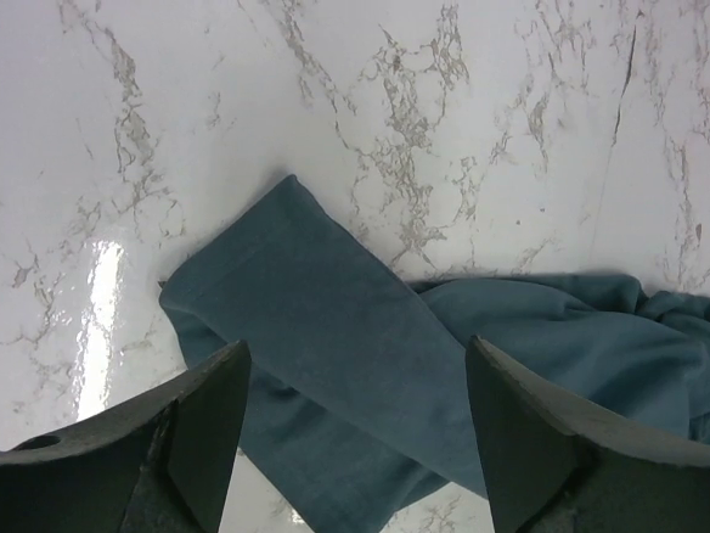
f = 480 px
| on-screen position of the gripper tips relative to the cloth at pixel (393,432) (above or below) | above |
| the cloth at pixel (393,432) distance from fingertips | 14.8 cm |
